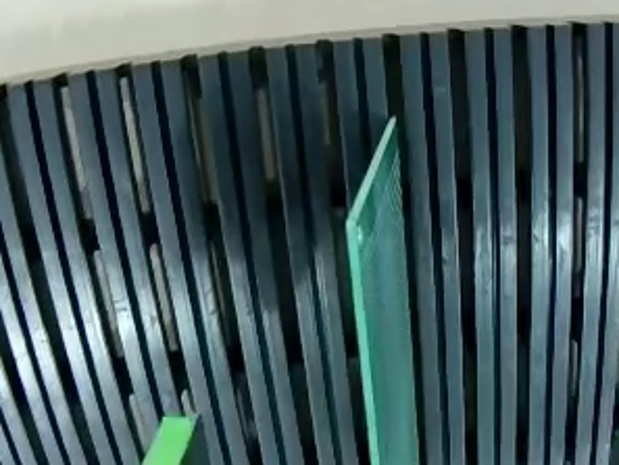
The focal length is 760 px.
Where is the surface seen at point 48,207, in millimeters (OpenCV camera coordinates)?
(-65, -6, 178)

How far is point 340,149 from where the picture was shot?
180 mm

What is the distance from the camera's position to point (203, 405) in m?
0.199

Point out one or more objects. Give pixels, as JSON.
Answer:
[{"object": "BCB", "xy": [386, 376]}]

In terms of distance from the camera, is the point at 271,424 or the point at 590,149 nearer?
the point at 590,149

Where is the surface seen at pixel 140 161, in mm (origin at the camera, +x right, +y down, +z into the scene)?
(-42, -17, 179)

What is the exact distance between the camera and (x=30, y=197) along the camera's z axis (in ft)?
0.578

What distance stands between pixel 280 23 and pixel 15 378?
0.121 metres

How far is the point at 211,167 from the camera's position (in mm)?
182

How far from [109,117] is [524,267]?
0.114 metres

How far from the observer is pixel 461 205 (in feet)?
0.616

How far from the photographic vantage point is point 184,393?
20.2 cm

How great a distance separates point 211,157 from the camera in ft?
0.591

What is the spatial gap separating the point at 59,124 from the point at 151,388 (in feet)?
0.246

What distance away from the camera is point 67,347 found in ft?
0.624

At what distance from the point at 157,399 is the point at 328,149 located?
0.084m

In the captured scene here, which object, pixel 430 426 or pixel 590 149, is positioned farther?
pixel 430 426
